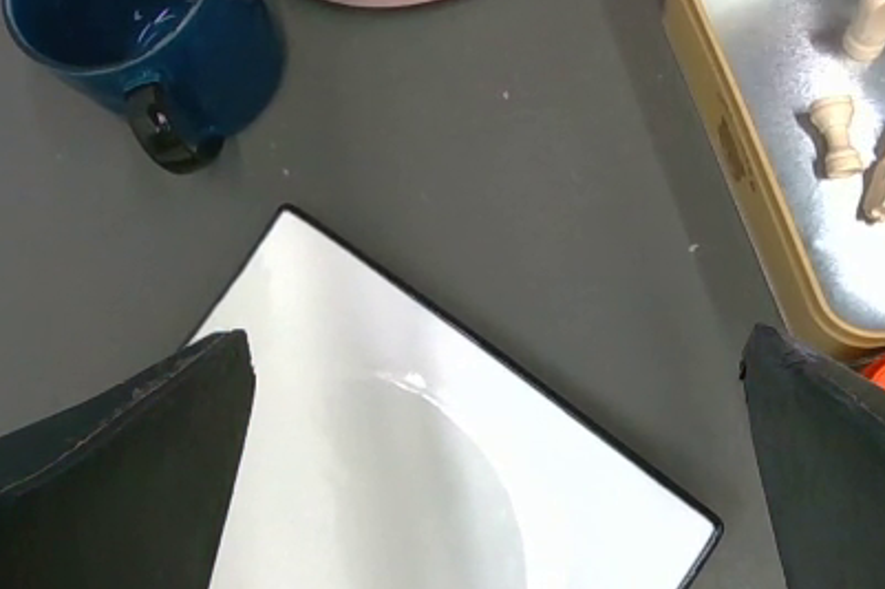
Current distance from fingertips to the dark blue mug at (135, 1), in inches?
roughly 12.4 in
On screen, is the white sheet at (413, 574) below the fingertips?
yes
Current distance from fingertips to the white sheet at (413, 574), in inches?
roughly 7.9 in
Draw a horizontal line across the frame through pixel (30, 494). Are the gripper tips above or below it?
above
